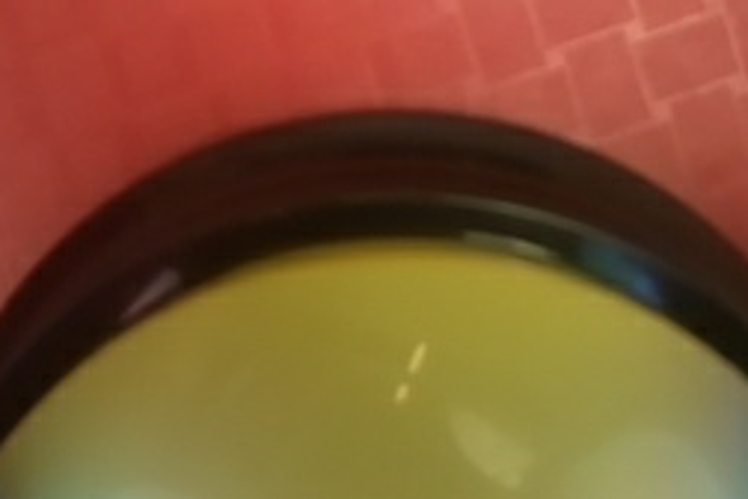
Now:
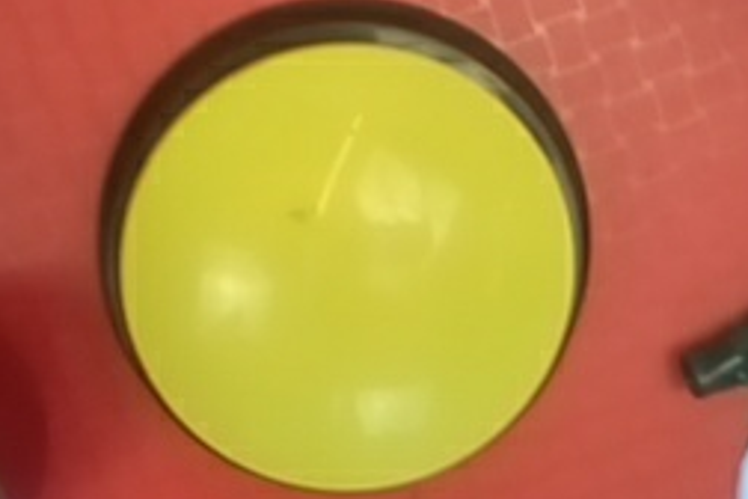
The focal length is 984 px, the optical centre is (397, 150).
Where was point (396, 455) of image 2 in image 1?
out of view
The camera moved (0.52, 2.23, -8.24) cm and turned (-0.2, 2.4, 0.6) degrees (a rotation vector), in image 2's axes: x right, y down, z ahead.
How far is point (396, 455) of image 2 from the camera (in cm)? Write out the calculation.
In image 1: out of view, so can't triangulate
Depth by eye: about 15.0 cm
